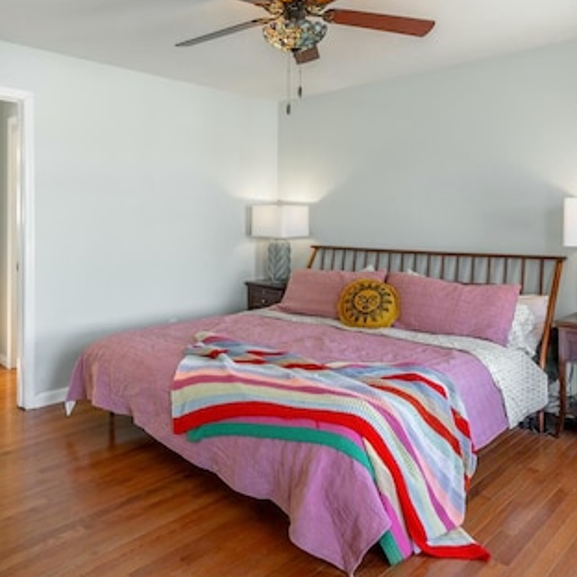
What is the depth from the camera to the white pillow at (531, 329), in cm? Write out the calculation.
Edges: (544, 295), (530, 355)
Actual size across the view: about 38.8 cm
Size in pixels = sqrt((544 - 530)^2 + (355 - 295)^2) = 62 px
Focal length: about 550 px
Depth = focal length * actual size / size in pixels = 550 * 38.8 / 62 = 344.2 cm
